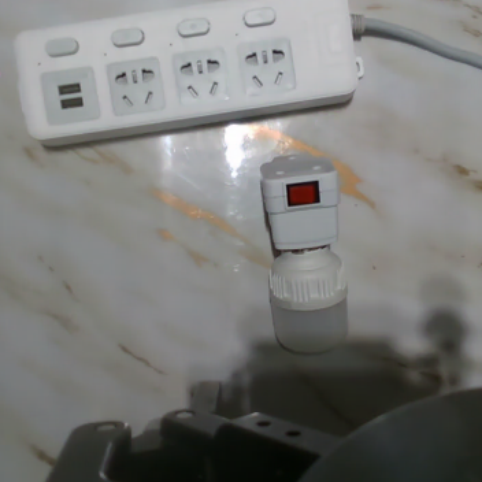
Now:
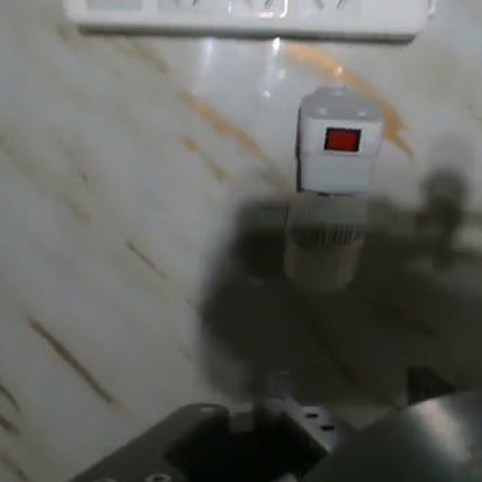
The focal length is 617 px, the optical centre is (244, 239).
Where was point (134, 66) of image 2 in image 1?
[100, 173]
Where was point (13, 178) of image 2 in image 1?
out of view
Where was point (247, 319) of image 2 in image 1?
[251, 398]
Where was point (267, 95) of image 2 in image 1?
[229, 175]
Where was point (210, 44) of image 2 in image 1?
[168, 139]
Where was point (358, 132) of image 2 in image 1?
[315, 183]
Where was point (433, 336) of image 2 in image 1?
[440, 378]
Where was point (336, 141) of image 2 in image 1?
[297, 196]
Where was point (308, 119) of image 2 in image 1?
[268, 182]
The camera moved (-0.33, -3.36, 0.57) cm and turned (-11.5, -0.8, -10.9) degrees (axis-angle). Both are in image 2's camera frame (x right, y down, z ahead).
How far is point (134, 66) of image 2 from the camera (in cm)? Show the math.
In image 1: (100, 173)
Lens distortion: small
Corrected for the turn = (100, 173) rotated by (11.5, 0.8, 10.9) degrees = (130, 17)
Disparity in y = 17 - 66 = -49 px
Pixels from centre = 17 - 239 = -222 px
Depth = (focal length · move down - pixels from centre · move ahead) / disparity = (617 · (-3.36) - (-222) · 0.57) / (-49) = (-2073.12 - (-126.54)) / (-49) = -1946.58 / (-49) = 39.7 cm
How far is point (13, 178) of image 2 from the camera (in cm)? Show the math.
In image 1: out of view, so can't triangulate
Estimated depth ≈ 42.0 cm
